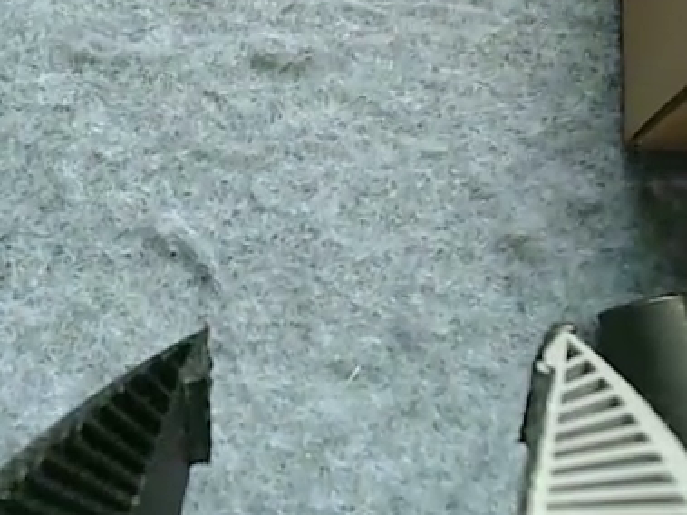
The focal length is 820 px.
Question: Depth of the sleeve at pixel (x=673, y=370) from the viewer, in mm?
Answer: 160 millimetres.

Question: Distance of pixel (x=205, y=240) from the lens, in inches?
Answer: 6.9 inches.

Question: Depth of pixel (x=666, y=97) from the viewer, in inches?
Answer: 6.5 inches.

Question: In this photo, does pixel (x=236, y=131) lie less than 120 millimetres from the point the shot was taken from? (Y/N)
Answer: N.

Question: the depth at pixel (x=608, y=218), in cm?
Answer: 18.0 centimetres.

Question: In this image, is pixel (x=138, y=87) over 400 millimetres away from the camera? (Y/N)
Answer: N.

